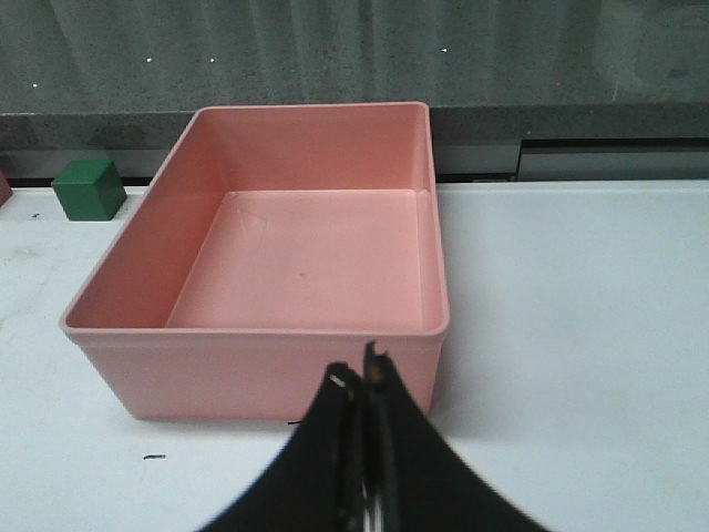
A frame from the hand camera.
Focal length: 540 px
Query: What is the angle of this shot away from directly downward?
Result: 49 deg
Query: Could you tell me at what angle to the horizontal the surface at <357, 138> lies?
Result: 89 deg
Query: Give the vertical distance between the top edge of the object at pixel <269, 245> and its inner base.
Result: 9.7 cm
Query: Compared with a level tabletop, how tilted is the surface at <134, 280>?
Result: 86 deg
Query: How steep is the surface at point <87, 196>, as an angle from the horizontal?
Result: 89 deg
